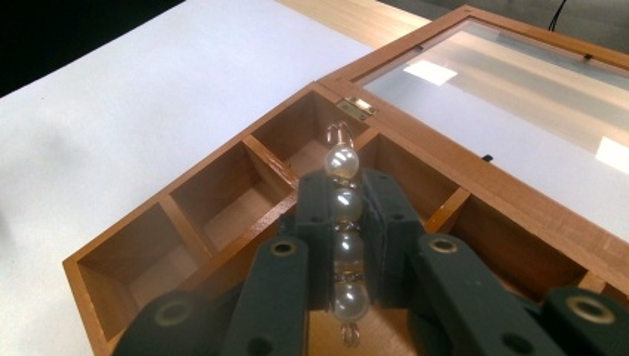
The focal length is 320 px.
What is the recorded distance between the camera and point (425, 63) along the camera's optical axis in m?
0.299

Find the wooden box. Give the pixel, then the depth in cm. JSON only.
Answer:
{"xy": [223, 215], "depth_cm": 23.8}

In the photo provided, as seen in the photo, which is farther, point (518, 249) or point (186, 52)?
point (186, 52)

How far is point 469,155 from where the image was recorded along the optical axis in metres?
0.184

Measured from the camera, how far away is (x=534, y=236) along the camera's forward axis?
14.9 cm

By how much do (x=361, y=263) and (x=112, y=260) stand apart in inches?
6.91

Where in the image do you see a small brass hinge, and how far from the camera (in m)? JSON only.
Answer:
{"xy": [355, 109], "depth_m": 0.213}

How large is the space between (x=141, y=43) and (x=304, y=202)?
1.379 feet

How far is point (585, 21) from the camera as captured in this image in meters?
1.098

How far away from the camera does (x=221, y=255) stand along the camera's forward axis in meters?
0.167

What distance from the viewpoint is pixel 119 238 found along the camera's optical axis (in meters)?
0.189

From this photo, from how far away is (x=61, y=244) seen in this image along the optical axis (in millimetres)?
249

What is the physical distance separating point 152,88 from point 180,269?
22.0cm

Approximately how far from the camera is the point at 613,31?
1060 mm

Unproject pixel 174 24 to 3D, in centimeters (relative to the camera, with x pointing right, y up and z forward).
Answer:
(-18.0, 20.1, 41.5)

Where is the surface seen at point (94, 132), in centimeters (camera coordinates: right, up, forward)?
(-21.8, 4.6, 31.9)

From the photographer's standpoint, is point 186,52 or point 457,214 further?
point 186,52

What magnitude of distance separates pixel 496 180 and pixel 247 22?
13.42 inches

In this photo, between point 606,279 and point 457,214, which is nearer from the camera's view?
point 606,279
